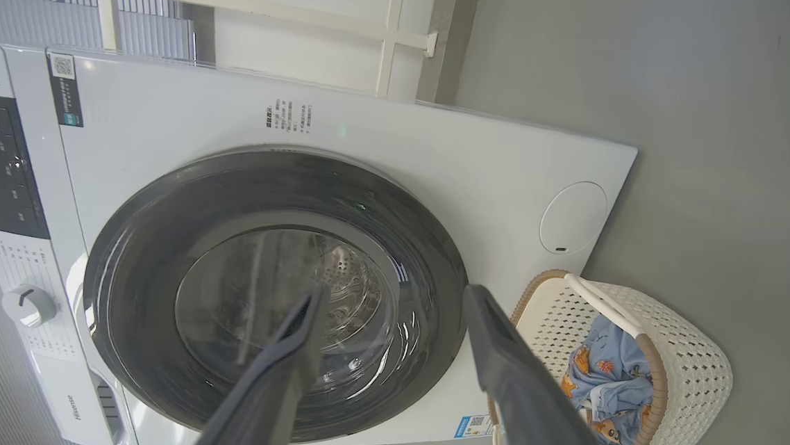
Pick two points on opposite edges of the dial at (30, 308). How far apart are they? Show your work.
Actual size ~ 5.1 cm
Edge pixels: (19, 286), (40, 325)
Apparent size = sqrt((40 - 19)**2 + (325 - 286)**2) = 44 px
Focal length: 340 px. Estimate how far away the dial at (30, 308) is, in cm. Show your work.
Distance from the camera = focal length * actual size / apparent size = 340 * 5.1 / 44 = 39.4 cm
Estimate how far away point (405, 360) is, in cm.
48.6
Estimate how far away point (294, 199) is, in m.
0.34
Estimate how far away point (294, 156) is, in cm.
31.6
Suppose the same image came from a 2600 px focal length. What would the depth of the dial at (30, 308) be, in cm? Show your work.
Distance from the camera = focal length * actual size / apparent size = 2600 * 5.1 / 44 = 301.4 cm
